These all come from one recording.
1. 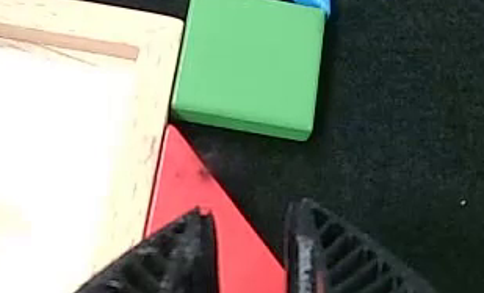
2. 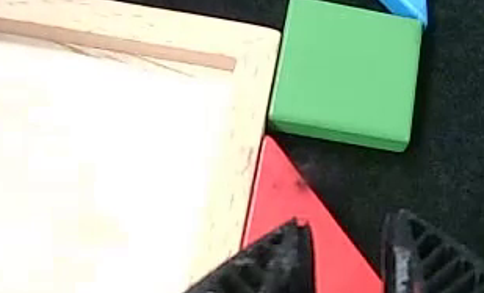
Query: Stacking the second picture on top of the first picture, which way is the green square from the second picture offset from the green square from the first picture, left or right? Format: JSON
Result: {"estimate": "right"}
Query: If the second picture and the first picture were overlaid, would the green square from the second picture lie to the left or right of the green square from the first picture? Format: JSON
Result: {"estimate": "right"}
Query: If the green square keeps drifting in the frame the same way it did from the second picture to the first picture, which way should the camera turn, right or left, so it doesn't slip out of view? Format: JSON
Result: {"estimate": "left"}
